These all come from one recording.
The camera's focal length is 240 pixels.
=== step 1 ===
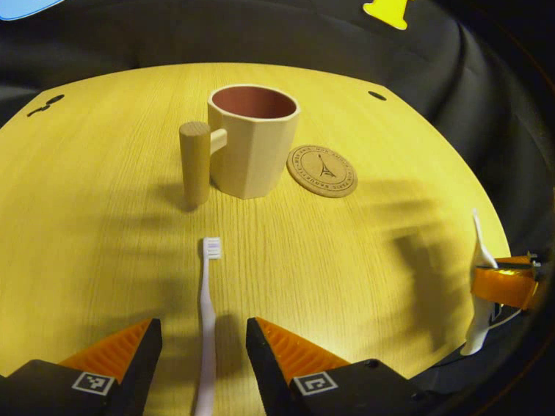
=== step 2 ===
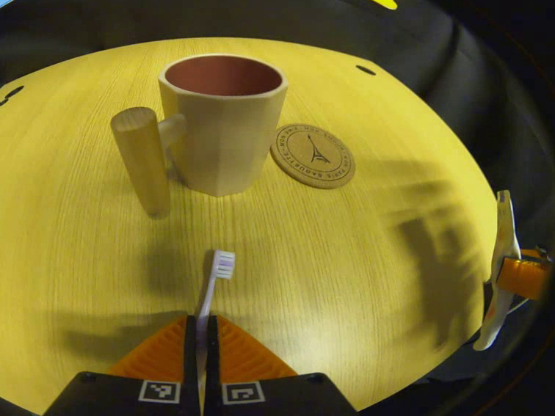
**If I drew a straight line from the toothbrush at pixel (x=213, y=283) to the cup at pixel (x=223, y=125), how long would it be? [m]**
0.113 m.

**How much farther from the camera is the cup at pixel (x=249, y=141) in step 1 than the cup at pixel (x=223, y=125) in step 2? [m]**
0.056 m.

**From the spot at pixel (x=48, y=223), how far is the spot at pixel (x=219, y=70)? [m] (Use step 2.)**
0.204 m.

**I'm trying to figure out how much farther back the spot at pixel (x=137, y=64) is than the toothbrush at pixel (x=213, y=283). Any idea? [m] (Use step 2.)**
0.132 m.

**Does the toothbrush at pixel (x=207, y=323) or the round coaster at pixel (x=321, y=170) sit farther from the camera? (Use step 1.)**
The round coaster.

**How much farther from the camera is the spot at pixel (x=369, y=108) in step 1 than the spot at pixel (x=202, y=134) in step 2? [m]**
0.338 m.

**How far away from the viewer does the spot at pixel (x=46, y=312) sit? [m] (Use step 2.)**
0.094 m.

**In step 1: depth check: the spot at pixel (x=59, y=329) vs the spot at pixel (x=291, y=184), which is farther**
The spot at pixel (x=291, y=184).

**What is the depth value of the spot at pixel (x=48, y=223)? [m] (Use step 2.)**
0.127 m.

